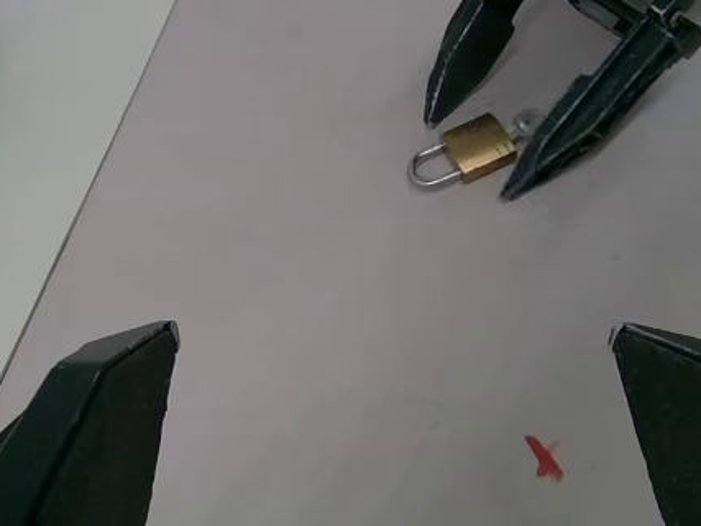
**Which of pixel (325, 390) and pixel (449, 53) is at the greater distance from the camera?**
Pixel (449, 53)

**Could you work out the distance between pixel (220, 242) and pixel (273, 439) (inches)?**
3.2 inches

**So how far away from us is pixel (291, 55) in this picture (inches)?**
11.4 inches

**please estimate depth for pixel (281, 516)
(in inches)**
7.2 inches

